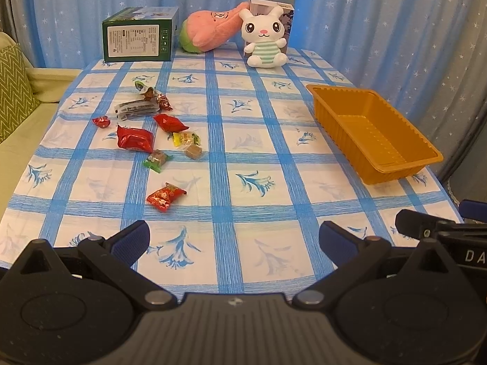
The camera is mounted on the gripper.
Suppose the image is mirrored top-to-bottom; is the pink plush then positioned higher in it than the small red candy located at (x=130, y=138)?
Answer:
no
When the pink plush and the small red candy located at (x=130, y=138) are slid together sideways, which edge of the small red candy located at (x=130, y=138) makes contact, left or right?
Answer:
right
Moving sideways at a steady speed, the small red candy located at (x=130, y=138) would exit the picture slowest by heading which way, left or right?
Answer:
right
Suppose a depth sensor's output is colored so far things are bright and near things are dark. Which of the pink plush or the small red candy located at (x=130, y=138) shows up darker?
Answer:
the small red candy
Starting a slow downward pan at the top of the picture, which would a viewer see before the other: the small red candy located at (x=130, y=138) or the pink plush?
Answer:
the pink plush
